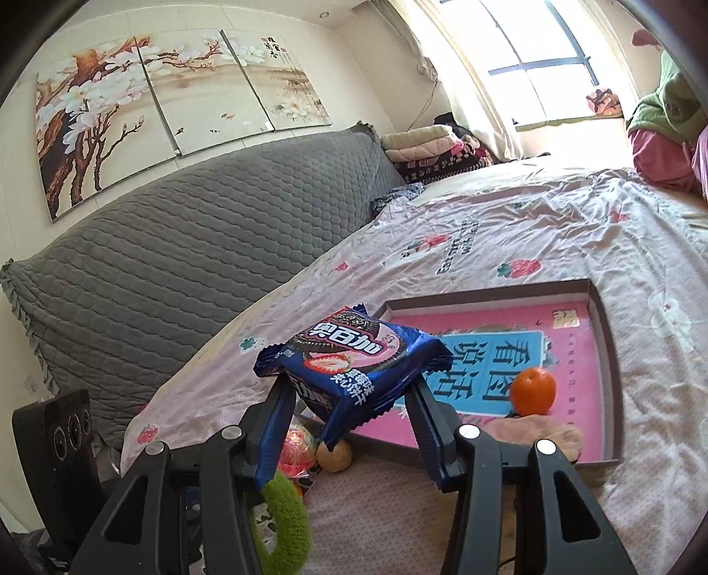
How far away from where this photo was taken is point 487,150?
6.162 ft

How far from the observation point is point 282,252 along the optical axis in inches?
37.54

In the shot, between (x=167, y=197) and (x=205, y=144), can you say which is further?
(x=205, y=144)

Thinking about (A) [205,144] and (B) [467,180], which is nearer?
(A) [205,144]

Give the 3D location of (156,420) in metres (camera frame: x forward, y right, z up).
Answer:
(0.398, -0.381, -0.216)

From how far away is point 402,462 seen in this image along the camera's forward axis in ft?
0.640

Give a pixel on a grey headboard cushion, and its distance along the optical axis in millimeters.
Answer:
(177, 266), 674 millimeters

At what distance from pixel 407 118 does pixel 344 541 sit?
9.760ft

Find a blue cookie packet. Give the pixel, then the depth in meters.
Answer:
[350, 363], 0.097 meters

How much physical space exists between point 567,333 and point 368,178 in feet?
4.712

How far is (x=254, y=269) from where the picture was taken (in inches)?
33.85

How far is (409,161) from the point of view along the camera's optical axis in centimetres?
167.3

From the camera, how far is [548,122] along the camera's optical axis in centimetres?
157.0

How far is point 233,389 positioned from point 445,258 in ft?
1.526

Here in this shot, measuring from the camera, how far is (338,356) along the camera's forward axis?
101mm

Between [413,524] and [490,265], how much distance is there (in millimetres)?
398

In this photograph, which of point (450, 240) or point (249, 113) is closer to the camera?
point (450, 240)

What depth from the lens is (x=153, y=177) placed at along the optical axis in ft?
2.538

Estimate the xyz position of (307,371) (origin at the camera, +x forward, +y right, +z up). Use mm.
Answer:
(96, -16, -22)
